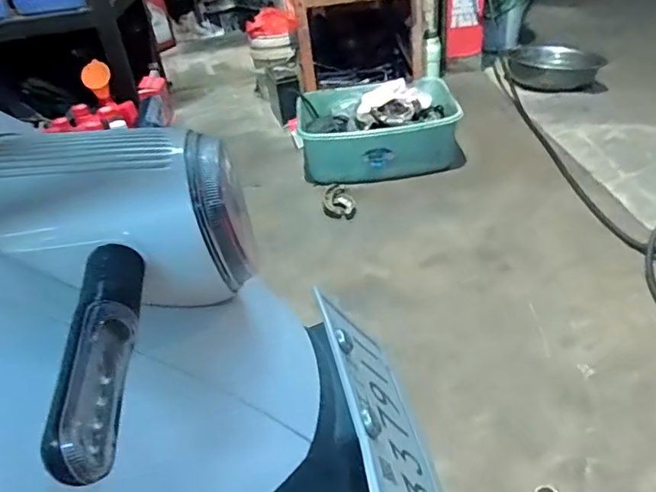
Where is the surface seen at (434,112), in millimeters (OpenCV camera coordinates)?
(301, -376, 1580)

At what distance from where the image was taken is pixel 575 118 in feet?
5.95

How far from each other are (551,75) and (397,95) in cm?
76.0

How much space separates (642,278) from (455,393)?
0.48m

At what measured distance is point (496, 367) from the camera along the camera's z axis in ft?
3.06

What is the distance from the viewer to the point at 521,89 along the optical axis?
2035 millimetres

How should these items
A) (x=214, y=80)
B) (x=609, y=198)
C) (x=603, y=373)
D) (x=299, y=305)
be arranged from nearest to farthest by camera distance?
(x=603, y=373) → (x=299, y=305) → (x=609, y=198) → (x=214, y=80)

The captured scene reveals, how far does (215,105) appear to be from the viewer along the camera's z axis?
7.718 feet

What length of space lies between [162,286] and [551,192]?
49.42 inches

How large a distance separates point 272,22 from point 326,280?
1.27 m

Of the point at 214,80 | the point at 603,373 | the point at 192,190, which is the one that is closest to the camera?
the point at 192,190

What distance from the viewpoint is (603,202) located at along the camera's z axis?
1325 millimetres

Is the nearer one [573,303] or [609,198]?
[573,303]

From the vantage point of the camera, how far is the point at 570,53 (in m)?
2.18

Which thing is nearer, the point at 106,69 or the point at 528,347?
the point at 528,347

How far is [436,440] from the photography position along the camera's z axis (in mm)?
837

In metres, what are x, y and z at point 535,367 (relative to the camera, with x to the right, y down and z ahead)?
(0.345, 0.201, 0.930)

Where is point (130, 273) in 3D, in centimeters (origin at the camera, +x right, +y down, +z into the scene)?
(-8.5, 1.2, 24.2)

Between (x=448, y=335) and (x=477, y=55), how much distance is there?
5.350 ft

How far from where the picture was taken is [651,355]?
0.93 m

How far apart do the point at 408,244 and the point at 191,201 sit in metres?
1.05

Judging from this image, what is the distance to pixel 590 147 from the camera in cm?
162.2

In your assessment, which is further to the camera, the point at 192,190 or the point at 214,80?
the point at 214,80
